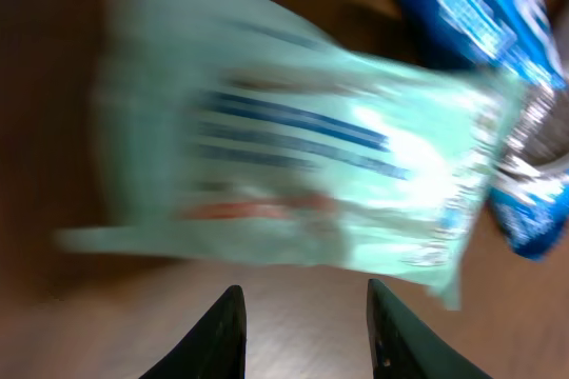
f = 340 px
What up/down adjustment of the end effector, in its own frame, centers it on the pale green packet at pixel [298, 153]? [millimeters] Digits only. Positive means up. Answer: 43
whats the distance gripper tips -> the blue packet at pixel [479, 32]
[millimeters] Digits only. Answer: 105
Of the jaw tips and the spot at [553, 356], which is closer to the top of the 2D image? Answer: the jaw tips
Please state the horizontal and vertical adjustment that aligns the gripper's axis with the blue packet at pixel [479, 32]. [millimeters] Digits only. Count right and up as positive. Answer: 59, 72
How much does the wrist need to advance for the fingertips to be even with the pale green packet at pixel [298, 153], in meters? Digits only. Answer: 0.011
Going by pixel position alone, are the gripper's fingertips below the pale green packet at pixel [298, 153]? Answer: yes
